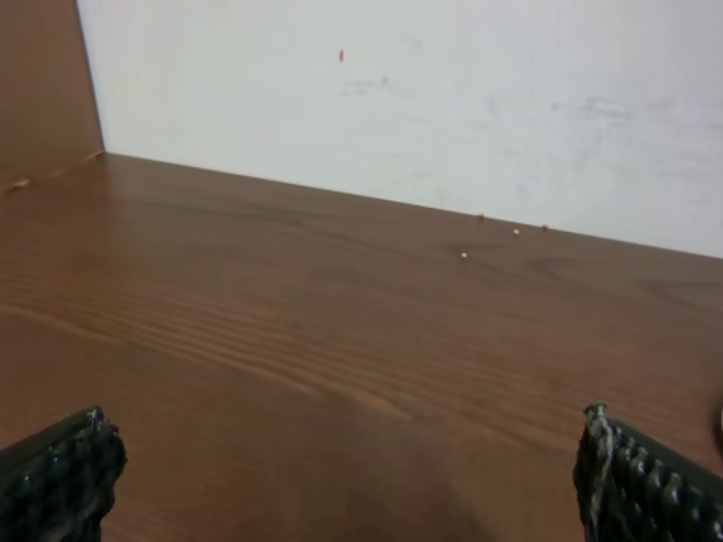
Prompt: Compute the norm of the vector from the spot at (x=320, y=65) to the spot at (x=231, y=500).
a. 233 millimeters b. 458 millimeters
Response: b. 458 millimeters

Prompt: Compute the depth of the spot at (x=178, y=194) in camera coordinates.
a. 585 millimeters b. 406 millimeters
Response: a. 585 millimeters

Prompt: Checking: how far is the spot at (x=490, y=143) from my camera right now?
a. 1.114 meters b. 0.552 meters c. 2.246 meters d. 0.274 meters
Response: b. 0.552 meters

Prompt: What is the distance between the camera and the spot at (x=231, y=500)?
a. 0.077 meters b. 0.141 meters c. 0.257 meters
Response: c. 0.257 meters

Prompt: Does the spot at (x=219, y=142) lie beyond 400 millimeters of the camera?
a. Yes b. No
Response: a. Yes

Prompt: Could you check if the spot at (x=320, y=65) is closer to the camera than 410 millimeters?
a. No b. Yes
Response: a. No

